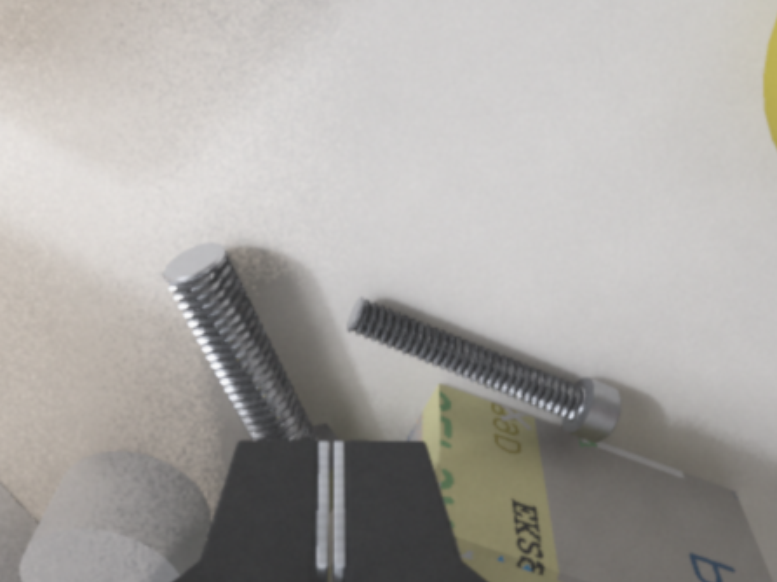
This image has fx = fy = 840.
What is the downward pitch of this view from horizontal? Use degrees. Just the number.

57

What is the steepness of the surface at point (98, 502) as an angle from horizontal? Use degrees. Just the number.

90

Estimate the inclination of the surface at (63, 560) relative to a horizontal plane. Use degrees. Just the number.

0

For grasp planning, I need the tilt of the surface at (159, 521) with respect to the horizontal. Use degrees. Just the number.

90

